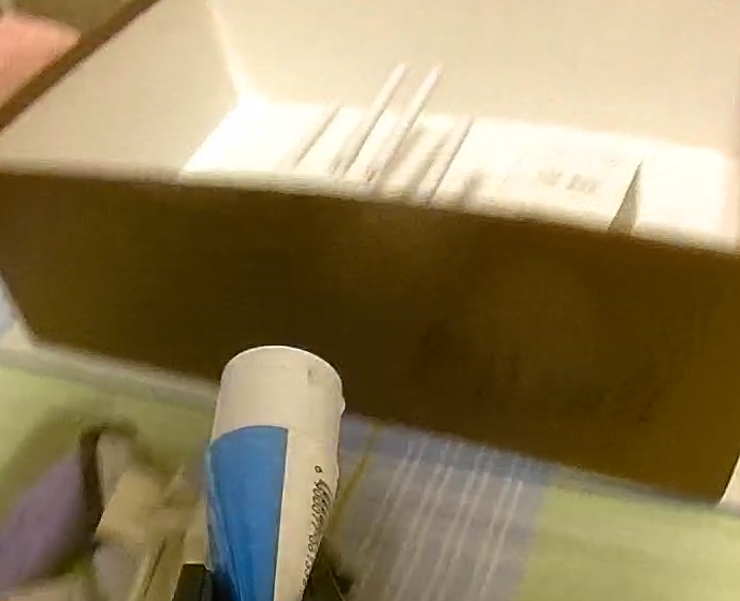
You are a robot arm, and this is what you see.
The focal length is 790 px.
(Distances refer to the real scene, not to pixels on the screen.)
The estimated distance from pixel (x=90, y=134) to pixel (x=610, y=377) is 30 centimeters.
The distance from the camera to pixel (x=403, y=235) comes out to 25 centimeters.
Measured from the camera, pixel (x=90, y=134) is 42 centimeters away.
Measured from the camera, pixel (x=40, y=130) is 38 centimeters away.
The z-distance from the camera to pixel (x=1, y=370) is 39 centimeters.
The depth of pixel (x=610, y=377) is 26 centimeters.
